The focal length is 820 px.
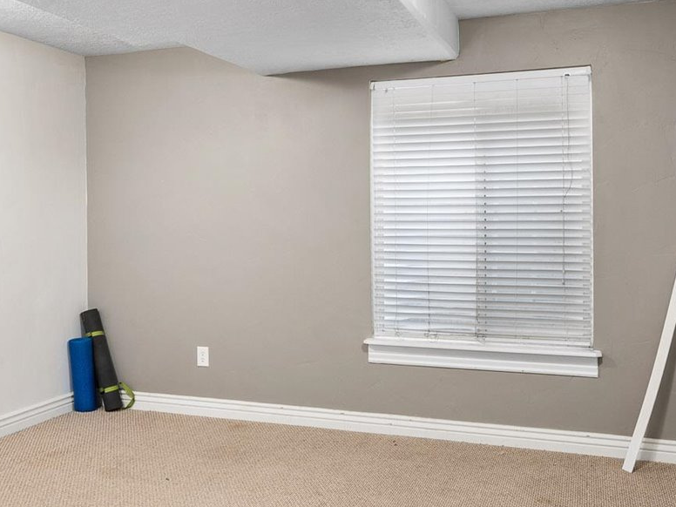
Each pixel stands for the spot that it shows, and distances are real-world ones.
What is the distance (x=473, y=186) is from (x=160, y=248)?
1997mm

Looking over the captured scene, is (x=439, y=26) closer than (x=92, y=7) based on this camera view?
No

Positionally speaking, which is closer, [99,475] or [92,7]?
[92,7]

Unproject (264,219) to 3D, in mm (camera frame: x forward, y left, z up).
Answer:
(5030, 463, 215)

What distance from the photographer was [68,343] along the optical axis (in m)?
5.15

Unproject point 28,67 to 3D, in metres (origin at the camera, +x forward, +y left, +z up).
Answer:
(4.76, 1.89, 1.13)

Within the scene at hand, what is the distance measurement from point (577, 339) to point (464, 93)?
1.44 meters

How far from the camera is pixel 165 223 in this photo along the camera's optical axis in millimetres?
5213

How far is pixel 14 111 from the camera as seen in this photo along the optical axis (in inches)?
183

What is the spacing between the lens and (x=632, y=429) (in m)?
4.50

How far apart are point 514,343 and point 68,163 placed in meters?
2.94

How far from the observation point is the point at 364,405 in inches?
193

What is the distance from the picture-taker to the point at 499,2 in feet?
13.9

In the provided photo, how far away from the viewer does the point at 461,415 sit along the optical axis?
15.5ft

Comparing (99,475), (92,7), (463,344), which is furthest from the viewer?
(463,344)

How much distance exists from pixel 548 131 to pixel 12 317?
3186 mm

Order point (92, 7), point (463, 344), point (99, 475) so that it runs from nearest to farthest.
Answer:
point (92, 7), point (99, 475), point (463, 344)

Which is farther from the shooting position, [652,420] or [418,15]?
[652,420]

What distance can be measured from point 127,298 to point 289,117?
161 centimetres

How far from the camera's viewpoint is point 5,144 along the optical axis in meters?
4.58

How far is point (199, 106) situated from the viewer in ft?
16.7

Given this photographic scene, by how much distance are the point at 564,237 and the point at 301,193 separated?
1.48 meters

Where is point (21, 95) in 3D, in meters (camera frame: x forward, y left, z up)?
(4.70, 1.90, 0.95)
